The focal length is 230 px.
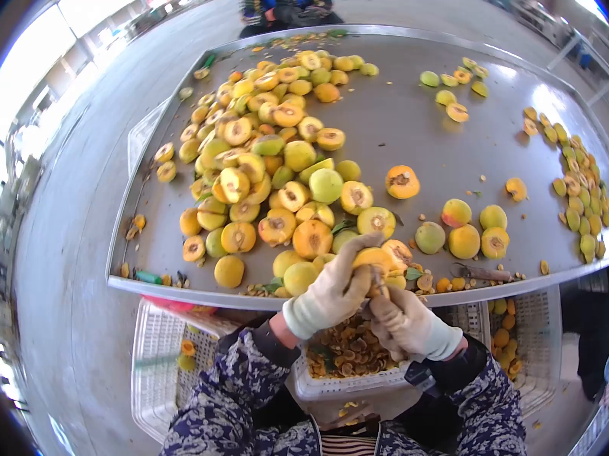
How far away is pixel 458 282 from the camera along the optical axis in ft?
1.199

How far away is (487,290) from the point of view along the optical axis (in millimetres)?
318

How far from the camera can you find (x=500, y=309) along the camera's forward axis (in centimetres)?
61.5

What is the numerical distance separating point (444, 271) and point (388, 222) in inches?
5.76

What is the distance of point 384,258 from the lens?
0.277 m

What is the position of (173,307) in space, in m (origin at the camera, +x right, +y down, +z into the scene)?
(-0.354, 0.209, 0.528)

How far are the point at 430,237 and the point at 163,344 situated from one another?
2.992 feet

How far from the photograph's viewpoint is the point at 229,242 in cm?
43.2

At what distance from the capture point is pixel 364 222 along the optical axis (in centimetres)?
40.7

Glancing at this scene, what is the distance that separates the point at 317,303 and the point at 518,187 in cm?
53.5

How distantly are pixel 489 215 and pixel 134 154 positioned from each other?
4.736 feet

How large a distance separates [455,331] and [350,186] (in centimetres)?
31.0

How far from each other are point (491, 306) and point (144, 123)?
1924mm

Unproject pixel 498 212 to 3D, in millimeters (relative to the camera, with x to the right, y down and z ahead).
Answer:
(409, -35, 369)

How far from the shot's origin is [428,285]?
36.8 cm

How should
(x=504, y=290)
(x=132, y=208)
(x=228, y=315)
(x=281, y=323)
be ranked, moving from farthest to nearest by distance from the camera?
(x=228, y=315), (x=132, y=208), (x=504, y=290), (x=281, y=323)

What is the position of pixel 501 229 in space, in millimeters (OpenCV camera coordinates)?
(396, 1, 349)

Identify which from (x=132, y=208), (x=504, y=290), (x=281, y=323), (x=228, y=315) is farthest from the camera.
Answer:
(x=228, y=315)

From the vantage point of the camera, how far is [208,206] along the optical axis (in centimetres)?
45.4

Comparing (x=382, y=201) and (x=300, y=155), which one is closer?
(x=300, y=155)

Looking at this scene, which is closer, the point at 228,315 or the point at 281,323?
the point at 281,323

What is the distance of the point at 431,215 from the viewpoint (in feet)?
1.384

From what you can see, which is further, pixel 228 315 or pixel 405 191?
pixel 228 315
